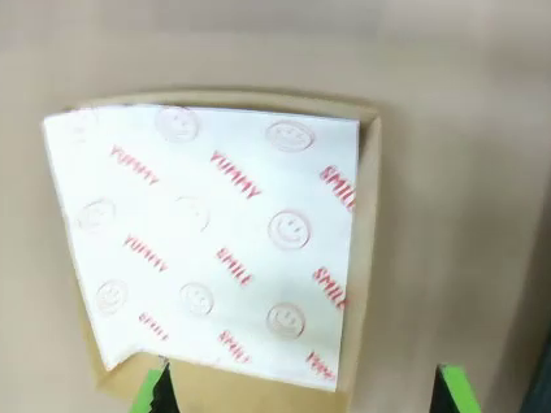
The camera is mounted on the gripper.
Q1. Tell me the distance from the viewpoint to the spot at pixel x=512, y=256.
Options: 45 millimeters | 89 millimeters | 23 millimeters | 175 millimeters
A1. 175 millimeters

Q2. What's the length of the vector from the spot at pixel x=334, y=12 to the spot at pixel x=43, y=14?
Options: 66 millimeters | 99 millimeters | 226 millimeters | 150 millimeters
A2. 150 millimeters

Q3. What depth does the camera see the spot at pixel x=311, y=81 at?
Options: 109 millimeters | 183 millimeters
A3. 183 millimeters

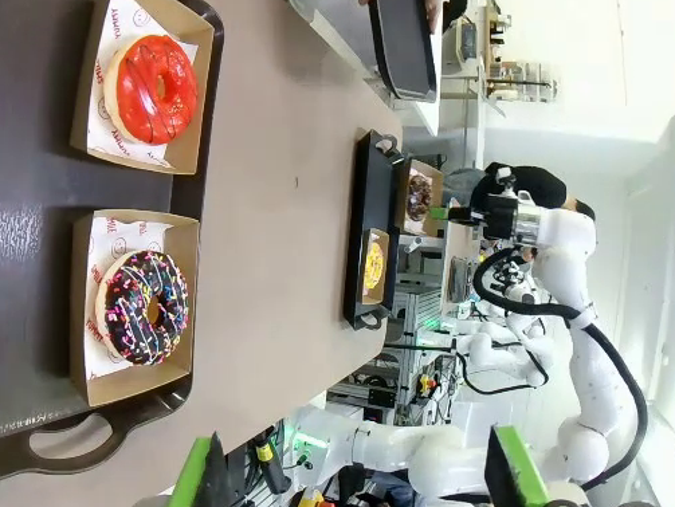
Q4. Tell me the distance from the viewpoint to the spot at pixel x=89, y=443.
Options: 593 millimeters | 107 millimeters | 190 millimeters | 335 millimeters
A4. 335 millimeters

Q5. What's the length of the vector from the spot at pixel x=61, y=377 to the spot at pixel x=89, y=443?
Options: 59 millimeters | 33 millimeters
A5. 59 millimeters

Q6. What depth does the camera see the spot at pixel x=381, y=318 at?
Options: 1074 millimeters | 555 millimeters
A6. 1074 millimeters

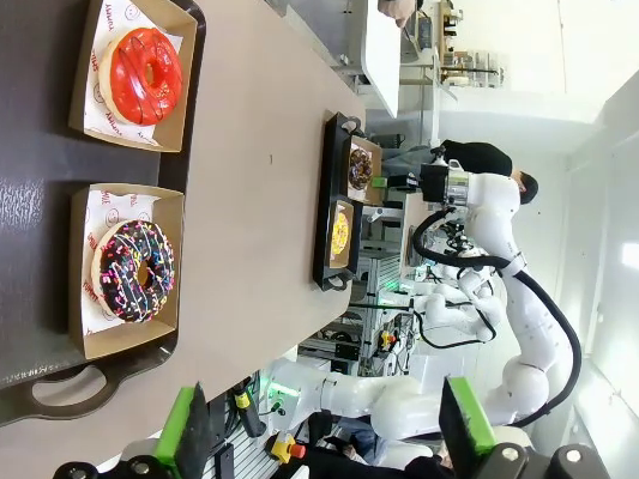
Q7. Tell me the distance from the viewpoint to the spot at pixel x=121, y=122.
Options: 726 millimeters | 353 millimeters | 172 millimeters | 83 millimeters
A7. 353 millimeters

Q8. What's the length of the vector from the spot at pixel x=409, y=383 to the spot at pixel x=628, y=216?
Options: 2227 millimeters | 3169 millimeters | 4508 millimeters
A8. 3169 millimeters

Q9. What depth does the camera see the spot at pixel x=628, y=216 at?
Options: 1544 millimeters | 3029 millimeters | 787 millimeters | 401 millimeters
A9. 3029 millimeters

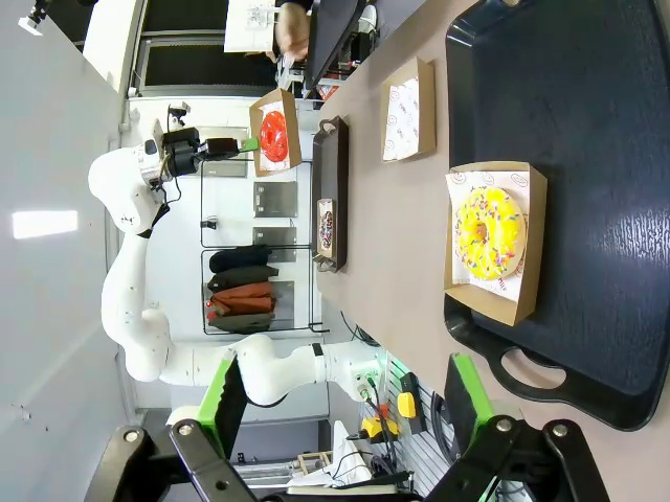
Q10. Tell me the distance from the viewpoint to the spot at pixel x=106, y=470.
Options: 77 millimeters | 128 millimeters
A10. 77 millimeters

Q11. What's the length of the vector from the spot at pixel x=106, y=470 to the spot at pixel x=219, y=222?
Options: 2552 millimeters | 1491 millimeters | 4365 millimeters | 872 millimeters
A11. 4365 millimeters

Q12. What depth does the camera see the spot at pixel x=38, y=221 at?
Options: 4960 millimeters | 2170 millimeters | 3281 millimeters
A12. 2170 millimeters

